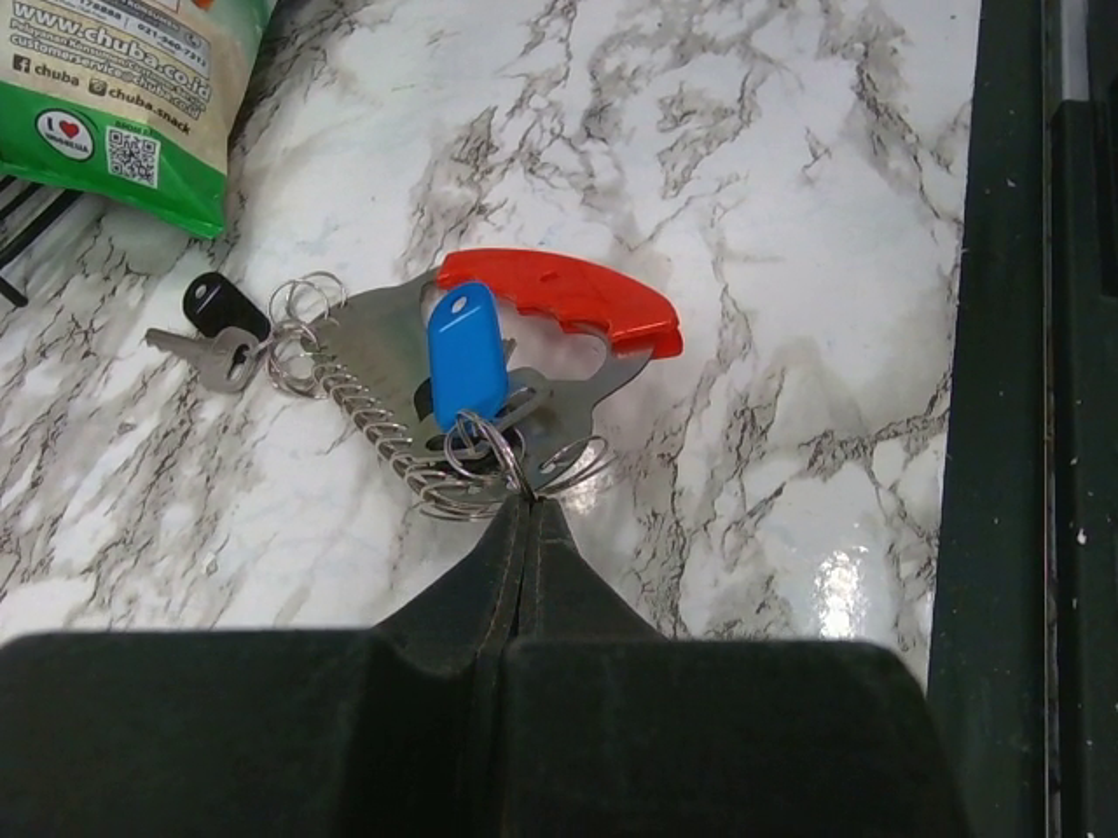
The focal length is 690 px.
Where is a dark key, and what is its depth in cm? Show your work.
Pixel: (215, 304)
Opposite edges: (204, 335), (243, 295)
Size in the image = sqrt((243 - 204)^2 + (335 - 295)^2) = 56 px
True size: about 2.1 cm
Distance = focal length * true size / size in the image = 690 * 2.1 / 56 = 25.9 cm
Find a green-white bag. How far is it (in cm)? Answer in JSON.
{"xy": [123, 91], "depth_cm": 24.9}
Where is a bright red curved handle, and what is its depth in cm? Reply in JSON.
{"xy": [556, 287], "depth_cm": 21.5}
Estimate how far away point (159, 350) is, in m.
0.262
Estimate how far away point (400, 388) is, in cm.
20.2
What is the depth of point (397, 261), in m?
0.275
